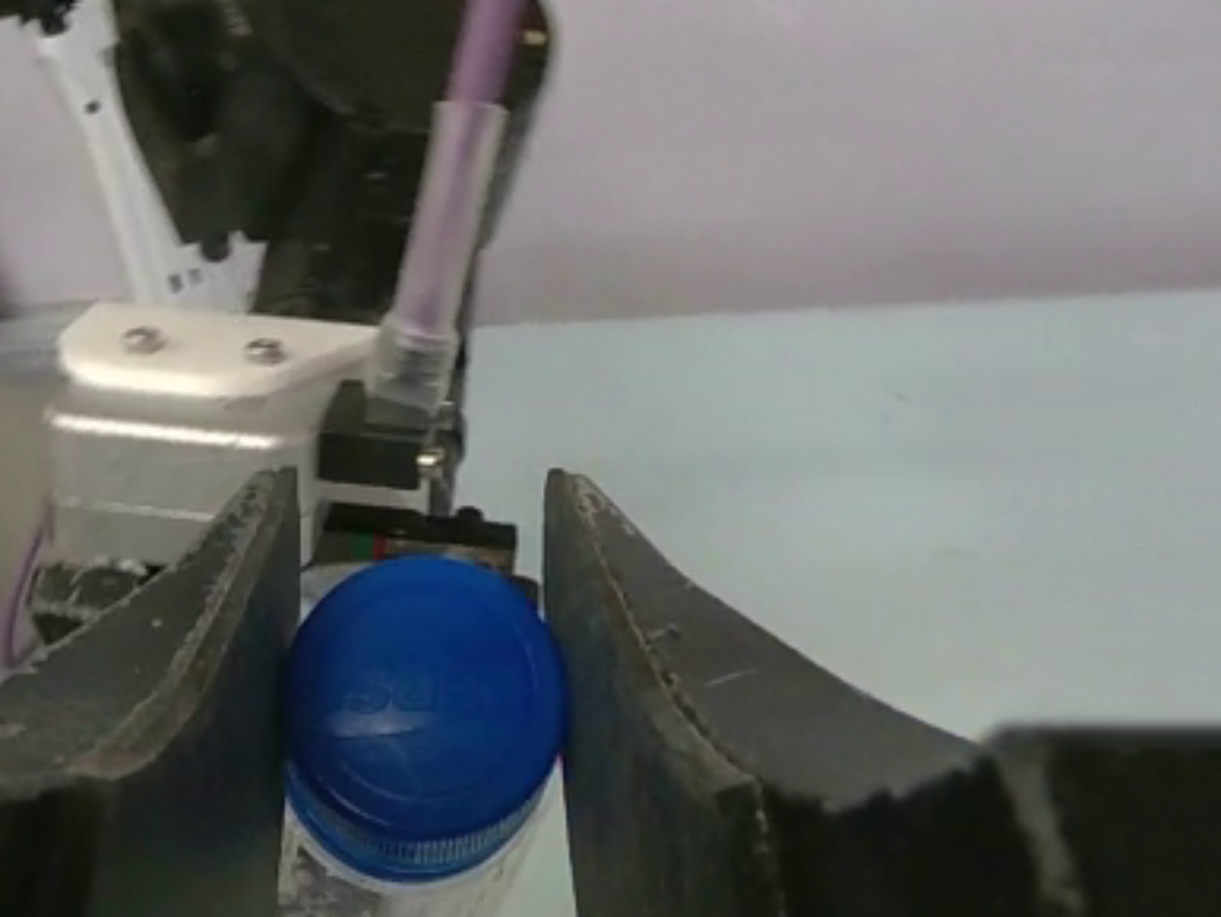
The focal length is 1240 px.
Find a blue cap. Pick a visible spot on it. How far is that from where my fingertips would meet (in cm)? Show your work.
Where the fingertips would meet: at (427, 492), depth ≈ 14.9 cm
Blue cap: at (428, 675), depth ≈ 12.1 cm
Ahead = object depth - fingertip depth = 12.1 - 14.9 = -2.8 cm
Right of the fingertips ≈ 0.0 cm
Down from the fingertips ≈ 1.5 cm
Distance = √(ahead² + right² + down²) = √((-2.8)² + 0.0² + 1.5²) = 3.2 cm
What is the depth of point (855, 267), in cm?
93.3
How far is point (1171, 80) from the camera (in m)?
0.84
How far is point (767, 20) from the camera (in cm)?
82.3
